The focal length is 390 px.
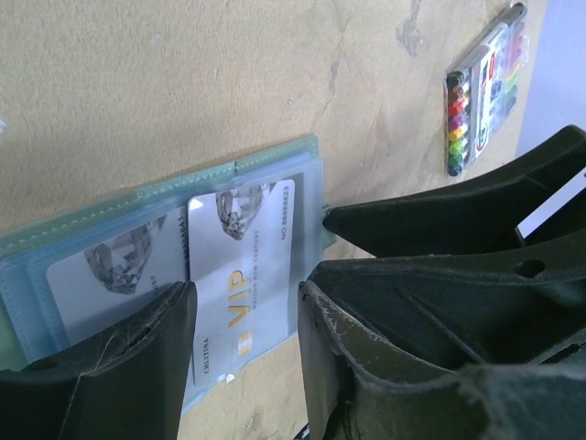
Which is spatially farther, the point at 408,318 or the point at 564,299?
the point at 408,318

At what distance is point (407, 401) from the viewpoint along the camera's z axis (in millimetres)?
45

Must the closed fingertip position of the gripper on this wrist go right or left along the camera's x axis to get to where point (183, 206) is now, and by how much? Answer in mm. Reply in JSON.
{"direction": "left", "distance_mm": 22}

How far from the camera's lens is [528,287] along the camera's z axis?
0.14 metres

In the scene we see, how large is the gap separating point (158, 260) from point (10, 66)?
7.3cm

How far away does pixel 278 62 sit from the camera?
16.9 centimetres

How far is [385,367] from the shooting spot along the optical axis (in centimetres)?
7.2

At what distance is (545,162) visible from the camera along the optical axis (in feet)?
0.59

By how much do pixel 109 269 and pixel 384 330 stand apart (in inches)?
4.40

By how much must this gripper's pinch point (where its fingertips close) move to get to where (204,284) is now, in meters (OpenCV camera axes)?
(-0.018, 0.000, 0.011)

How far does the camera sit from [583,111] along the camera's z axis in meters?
0.52

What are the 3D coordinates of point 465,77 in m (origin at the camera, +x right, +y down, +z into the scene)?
(0.132, -0.109, 0.312)

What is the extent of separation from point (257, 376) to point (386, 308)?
0.308 feet

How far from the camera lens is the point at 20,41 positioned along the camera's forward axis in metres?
0.10

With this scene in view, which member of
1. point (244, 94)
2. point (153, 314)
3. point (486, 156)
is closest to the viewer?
point (153, 314)

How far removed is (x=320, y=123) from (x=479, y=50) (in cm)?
20.3

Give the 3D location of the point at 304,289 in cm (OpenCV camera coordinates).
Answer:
(0.4, 2.3, 13.3)

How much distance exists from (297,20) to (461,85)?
193 mm

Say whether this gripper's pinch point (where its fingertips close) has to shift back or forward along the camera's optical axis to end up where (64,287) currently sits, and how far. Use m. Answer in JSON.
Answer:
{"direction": "back", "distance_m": 0.032}

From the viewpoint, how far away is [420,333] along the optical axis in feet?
0.54

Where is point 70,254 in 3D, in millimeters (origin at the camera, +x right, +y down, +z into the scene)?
(-68, 10, 115)

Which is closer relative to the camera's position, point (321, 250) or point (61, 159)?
point (61, 159)

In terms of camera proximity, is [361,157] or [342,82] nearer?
[342,82]

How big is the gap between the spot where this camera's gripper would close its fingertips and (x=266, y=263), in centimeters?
3.8

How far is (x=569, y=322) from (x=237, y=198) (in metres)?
0.13

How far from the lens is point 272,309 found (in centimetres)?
19.8

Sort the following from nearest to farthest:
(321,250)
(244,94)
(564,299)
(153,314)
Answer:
(153,314), (564,299), (244,94), (321,250)
